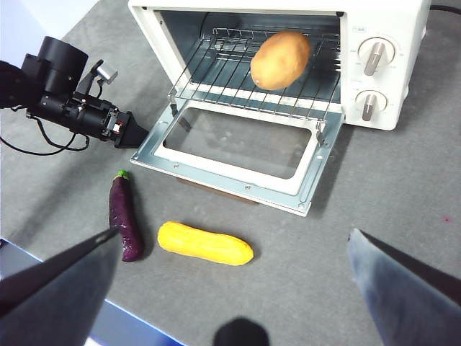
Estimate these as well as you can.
To grab the dark purple eggplant, do I steer left or right? Answer: left
What's the fingertip-to-target distance if the target is the yellow corn cob in inches? Don't use digits. Answer: eleven inches
After going 8 inches forward, am I still short of the cream-white oven? Reply YES or NO. Answer: YES
Tell me the horizontal and vertical moves to align the end effector with the tan-brown potato. Use inches. Don't use digits. Answer: two inches right; two inches up
Should the gripper go up or down in the onboard camera view so it's aimed squarely at the cream-white oven? Answer: up
Determine if the cream-white oven is positioned left of the end effector. Reply YES or NO. Answer: NO
What distance is the dark purple eggplant from the camera at in inches? Don't use digits. Answer: eighteen inches
